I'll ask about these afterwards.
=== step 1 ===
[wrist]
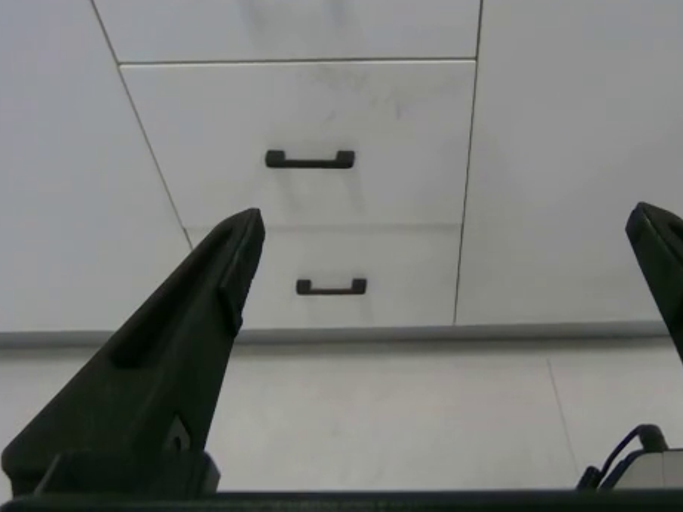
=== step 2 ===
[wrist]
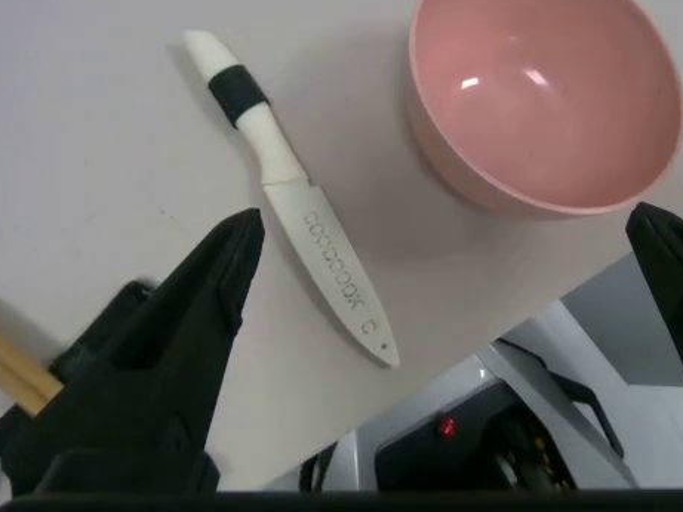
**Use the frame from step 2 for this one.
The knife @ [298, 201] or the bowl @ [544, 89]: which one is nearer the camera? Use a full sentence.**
Comparing the knife @ [298, 201] and the bowl @ [544, 89], the smaller distance from the camera belongs to the knife.

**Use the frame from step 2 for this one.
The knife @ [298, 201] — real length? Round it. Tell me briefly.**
The maximum extent of the knife @ [298, 201] is roughly 21 cm.

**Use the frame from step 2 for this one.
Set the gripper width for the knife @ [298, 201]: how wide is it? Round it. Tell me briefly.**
The width of the knife @ [298, 201] is 3 cm.

